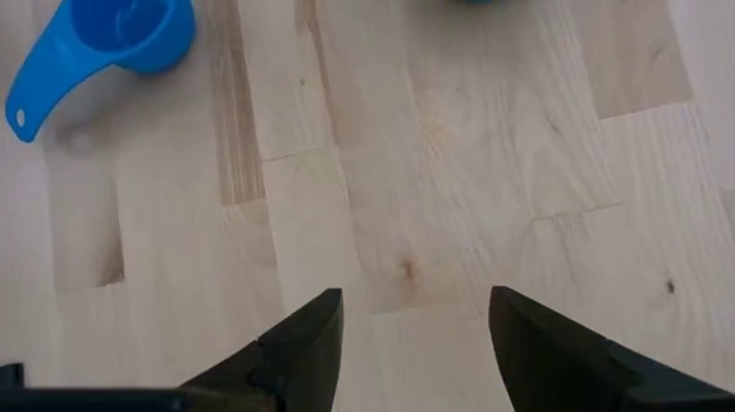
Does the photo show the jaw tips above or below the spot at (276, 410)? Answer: Above.
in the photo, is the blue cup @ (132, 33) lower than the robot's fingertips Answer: No.
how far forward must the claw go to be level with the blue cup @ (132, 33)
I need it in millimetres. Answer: 186 millimetres.
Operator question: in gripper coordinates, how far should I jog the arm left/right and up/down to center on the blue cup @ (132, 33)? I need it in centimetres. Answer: 16.2 centimetres to the left / 8.2 centimetres up.
